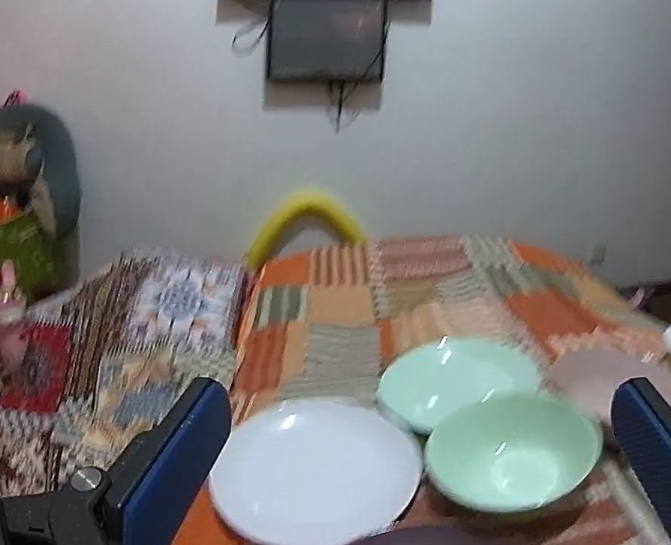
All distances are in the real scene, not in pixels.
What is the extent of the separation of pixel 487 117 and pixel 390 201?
1.618ft

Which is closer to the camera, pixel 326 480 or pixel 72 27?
pixel 326 480

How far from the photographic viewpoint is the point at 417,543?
309 mm

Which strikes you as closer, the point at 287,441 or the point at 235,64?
the point at 287,441

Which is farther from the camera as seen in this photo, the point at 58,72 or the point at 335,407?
the point at 58,72

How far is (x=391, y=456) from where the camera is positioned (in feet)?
1.377

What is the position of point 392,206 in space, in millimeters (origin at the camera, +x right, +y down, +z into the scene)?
(210, -246, 1704)

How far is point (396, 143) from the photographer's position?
5.319ft

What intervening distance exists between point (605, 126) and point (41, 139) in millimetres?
2242

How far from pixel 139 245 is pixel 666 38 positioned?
8.031 ft

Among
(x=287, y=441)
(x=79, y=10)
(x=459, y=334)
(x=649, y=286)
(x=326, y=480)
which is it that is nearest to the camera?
(x=326, y=480)

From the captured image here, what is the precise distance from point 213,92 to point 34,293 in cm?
92.7

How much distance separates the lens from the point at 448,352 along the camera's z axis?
1.914 feet

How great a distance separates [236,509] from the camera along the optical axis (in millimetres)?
369

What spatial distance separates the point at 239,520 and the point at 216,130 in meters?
1.432

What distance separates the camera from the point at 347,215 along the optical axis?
1.691 metres

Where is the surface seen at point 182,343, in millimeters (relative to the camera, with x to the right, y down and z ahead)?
(-264, 120, 753)

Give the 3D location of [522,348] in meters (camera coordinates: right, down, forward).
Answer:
(0.248, 0.105, 0.579)

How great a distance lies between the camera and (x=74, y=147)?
1511mm

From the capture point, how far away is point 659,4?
1.447 m

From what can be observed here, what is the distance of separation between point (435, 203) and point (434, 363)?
1.229 meters

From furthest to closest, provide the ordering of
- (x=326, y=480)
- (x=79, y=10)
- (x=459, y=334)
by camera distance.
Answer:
(x=79, y=10)
(x=459, y=334)
(x=326, y=480)

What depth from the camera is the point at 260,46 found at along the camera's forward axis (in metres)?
1.463
